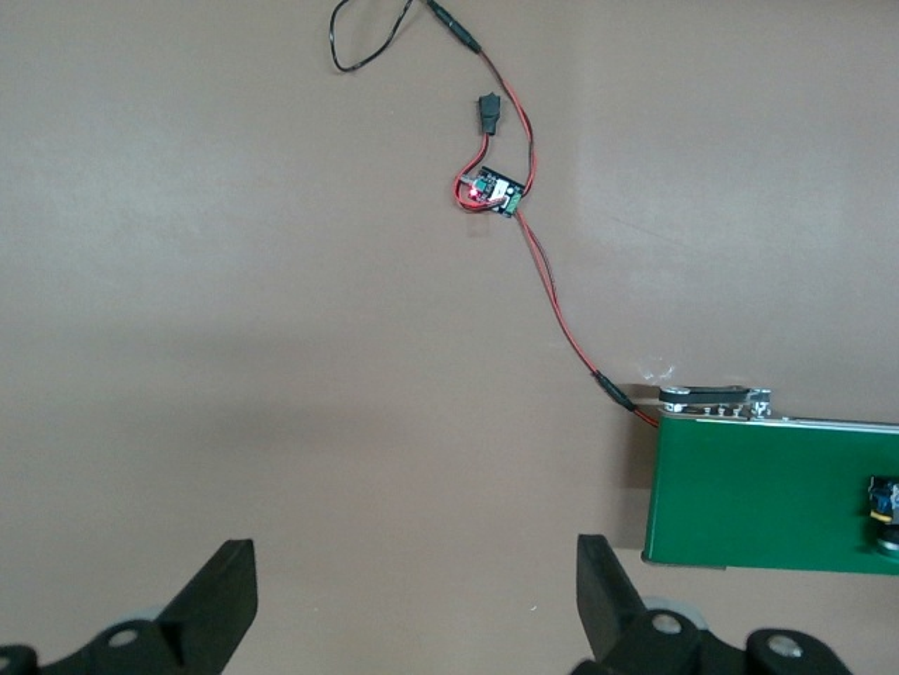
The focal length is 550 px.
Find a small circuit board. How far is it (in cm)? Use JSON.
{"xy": [492, 186], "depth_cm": 55.1}
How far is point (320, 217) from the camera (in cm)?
56.3
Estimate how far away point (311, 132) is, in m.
0.551
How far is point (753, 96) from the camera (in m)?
0.547
